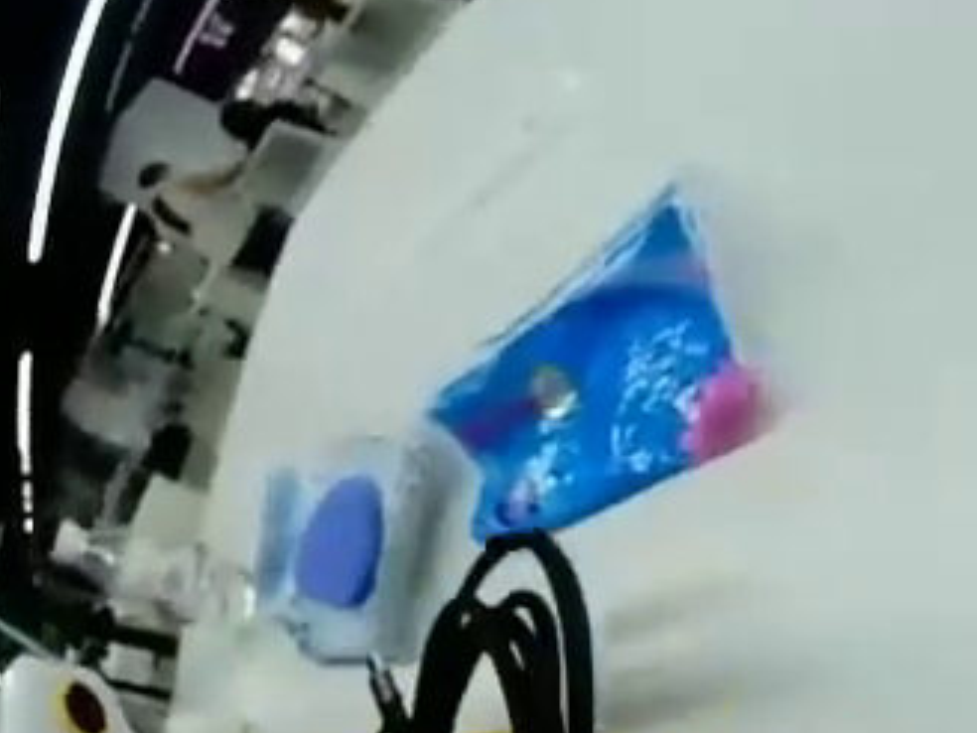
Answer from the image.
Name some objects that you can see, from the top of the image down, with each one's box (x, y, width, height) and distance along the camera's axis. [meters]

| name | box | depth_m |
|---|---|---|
| clear blue plastic package | [429, 188, 328, 354] | 0.210 |
| clear blue plastic package | [253, 435, 185, 229] | 0.340 |

